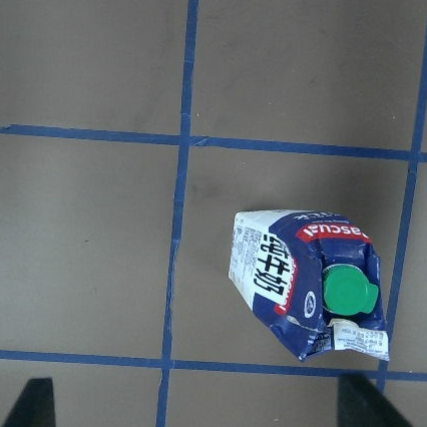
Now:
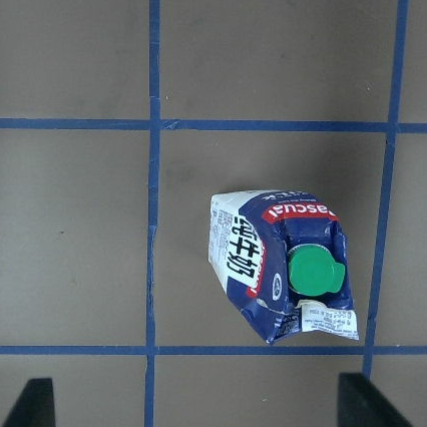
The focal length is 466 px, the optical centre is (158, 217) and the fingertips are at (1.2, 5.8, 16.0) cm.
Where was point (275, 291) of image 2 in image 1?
[307, 308]
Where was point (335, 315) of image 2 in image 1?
[367, 335]
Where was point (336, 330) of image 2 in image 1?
[368, 350]
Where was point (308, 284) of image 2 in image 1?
[341, 303]
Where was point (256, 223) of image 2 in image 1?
[289, 240]
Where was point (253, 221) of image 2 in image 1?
[285, 238]
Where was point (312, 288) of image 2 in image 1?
[345, 307]
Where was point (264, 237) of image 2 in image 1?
[297, 255]
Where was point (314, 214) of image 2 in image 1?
[348, 235]
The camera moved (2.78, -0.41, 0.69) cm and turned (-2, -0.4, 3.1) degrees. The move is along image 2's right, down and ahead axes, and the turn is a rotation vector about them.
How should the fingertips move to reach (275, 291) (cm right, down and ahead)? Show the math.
In image 1: (307, 308)
Lens distortion: small
With the camera's turn undone = (307, 308) rotated by (2, 0.4, -3.1) degrees = (314, 283)
Parallax in x = 314 - 275 = 39 px
Pixels from centre = 314 - 158 = 156 px
Depth = (focal length × move right - pixels from centre × move ahead) / parallax = (466 × 2.78 - 156 × 0.69) / 39 = (1295.48 - 107.64) / 39 = 1187.84 / 39 = 30.5 cm
Right of the camera = (x - centre x) × depth / focal length = (275 - 158) × 30.5 / 466 = 7.7 cm
Down from the camera = (y - centre y) × depth / focal length = (291 - 217) × 30.5 / 466 = 4.8 cm
Offset = (right, down, depth) - fingertips = (7.7, 4.8, 30.5) - (1.2, 5.8, 16.0) = (6.5, -1.0, 14.5) cm
Is that point where the fingertips would close? no
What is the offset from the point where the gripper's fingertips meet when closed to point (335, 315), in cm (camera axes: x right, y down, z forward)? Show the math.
In image 1: (367, 335)
Lens distortion: small
With the camera's turn undone = (367, 335) rotated by (2, 0.4, -3.1) degrees = (375, 307)
Parallax in x = 375 - 335 = 40 px
Pixels from centre = 375 - 158 = 217 px
Depth = (focal length × move right - pixels from centre × move ahead) / parallax = (466 × 2.78 - 217 × 0.69) / 40 = (1295.48 - 149.73) / 40 = 1145.75 / 40 = 28.6 cm
Right of the camera = (x - centre x) × depth / focal length = (335 - 158) × 28.6 / 466 = 10.9 cm
Down from the camera = (y - centre y) × depth / focal length = (315 - 217) × 28.6 / 466 = 6.0 cm
Offset = (right, down, depth) - fingertips = (10.9, 6.0, 28.6) - (1.2, 5.8, 16.0) = (9.7, 0.2, 12.6) cm
Is that point where the fingertips would close? no
